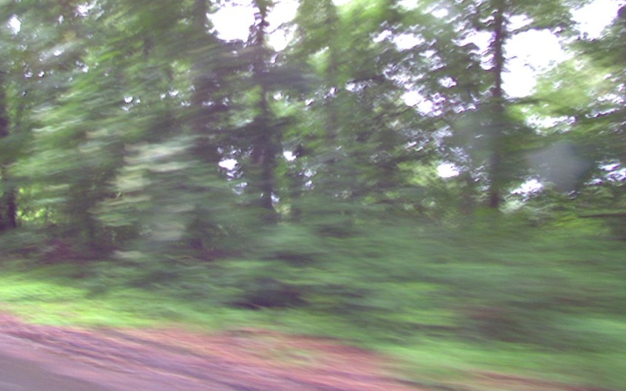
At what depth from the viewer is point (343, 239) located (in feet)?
30.9

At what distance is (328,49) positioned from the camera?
1415cm

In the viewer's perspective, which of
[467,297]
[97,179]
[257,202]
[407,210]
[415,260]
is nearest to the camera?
[467,297]

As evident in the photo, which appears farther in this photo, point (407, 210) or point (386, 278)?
point (407, 210)

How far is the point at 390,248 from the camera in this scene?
8.08 metres

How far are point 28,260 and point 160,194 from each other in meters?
5.78

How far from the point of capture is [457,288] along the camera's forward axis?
323 inches

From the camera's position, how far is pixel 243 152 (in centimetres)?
1234

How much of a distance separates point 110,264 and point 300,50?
563 centimetres

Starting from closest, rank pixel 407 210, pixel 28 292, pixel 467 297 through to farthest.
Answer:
1. pixel 467 297
2. pixel 28 292
3. pixel 407 210

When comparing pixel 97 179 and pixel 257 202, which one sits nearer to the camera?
pixel 257 202

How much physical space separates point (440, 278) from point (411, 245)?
0.54 meters

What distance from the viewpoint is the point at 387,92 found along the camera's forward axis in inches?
708

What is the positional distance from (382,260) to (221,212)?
2.04 meters

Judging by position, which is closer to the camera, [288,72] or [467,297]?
[467,297]

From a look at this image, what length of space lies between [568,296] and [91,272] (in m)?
8.37

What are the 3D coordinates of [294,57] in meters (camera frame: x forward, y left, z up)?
(11.91, 0.35, 2.42)

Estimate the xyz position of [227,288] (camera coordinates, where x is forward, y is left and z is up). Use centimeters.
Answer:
(1013, 133, -139)

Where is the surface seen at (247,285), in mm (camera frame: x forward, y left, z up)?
(8873, 903, -1174)

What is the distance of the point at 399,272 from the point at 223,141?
12.9ft

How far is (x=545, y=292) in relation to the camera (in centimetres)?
669

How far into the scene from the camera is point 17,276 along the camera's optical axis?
12856mm

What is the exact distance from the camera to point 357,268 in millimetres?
8857
